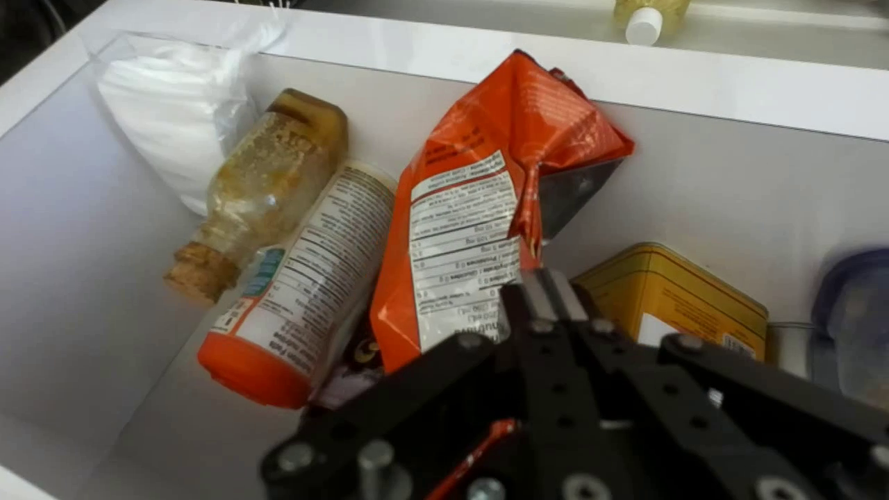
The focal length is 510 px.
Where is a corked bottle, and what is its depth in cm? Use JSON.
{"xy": [273, 176], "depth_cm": 25.7}
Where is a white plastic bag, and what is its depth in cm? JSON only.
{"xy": [168, 80], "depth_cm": 27.3}
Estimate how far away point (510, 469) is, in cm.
8.7
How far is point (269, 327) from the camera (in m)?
0.254
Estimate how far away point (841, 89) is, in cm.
19.4
